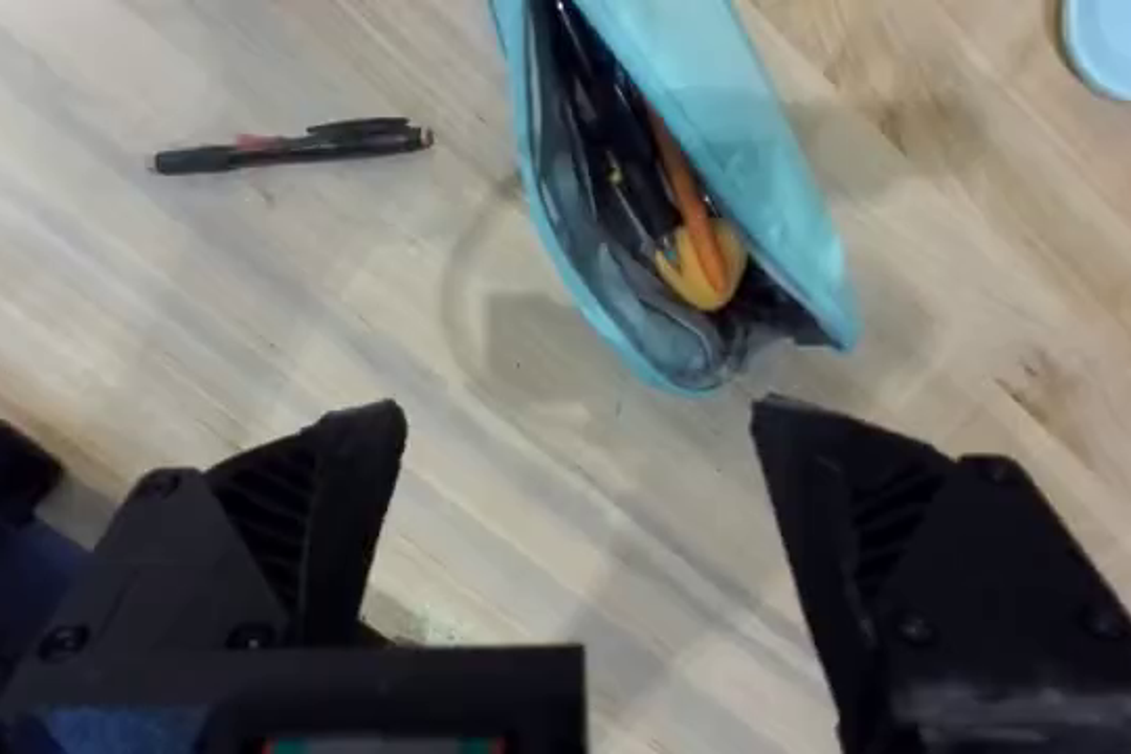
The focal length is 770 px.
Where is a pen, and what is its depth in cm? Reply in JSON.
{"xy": [292, 145], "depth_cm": 35.7}
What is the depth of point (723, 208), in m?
0.279
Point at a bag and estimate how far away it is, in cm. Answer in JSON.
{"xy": [734, 126], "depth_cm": 28.2}
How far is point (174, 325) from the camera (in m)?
0.396
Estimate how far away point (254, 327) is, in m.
0.394
